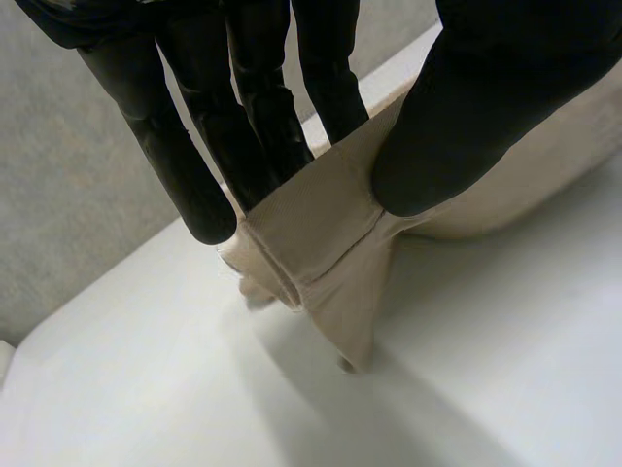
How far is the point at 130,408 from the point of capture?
1.220 ft

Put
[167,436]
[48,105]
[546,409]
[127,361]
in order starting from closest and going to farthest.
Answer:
[546,409], [167,436], [127,361], [48,105]

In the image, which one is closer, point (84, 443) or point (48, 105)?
point (84, 443)

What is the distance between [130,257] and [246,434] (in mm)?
489

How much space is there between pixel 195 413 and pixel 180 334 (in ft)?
0.39

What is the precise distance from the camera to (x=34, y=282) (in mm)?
623

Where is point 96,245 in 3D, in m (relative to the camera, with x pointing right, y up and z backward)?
(-0.370, -0.015, -0.651)

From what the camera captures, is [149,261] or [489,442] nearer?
[489,442]

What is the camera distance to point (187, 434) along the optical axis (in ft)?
1.01

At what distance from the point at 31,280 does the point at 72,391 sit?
27.5 cm

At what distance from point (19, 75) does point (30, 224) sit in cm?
22.0

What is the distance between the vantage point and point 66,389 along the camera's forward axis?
45.1 cm

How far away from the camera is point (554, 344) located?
0.22m

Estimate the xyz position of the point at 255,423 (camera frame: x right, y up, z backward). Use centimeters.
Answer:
(-4.2, -13.9, -28.2)

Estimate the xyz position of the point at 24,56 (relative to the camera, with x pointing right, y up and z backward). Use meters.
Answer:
(-0.407, 0.255, -0.536)

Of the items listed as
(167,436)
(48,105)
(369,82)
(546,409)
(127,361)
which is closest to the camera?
(546,409)

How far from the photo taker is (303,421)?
0.26m

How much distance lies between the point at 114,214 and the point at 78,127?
147 mm

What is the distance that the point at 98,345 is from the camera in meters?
0.50

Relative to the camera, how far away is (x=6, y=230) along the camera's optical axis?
0.58 metres

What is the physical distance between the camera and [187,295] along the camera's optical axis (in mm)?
482

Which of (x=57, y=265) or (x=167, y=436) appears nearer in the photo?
(x=167, y=436)

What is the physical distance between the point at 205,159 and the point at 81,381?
1.330 ft
